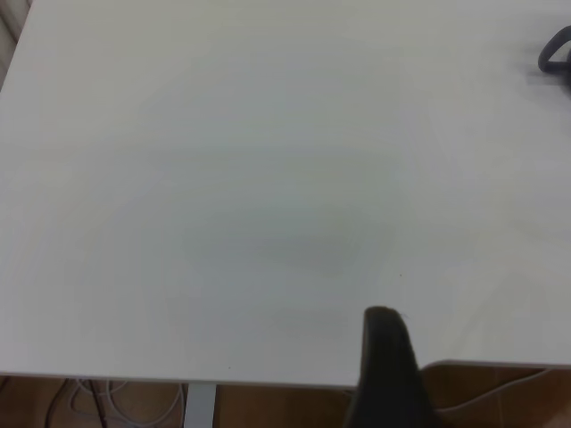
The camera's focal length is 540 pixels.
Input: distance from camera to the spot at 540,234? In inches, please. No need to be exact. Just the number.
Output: 20
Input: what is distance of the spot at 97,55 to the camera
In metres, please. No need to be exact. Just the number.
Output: 0.60
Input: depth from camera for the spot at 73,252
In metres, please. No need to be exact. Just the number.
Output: 0.50
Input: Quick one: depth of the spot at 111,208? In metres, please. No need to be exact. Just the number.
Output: 0.52
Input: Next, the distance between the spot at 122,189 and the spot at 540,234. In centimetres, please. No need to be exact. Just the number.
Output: 39
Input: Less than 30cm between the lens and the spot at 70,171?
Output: nope
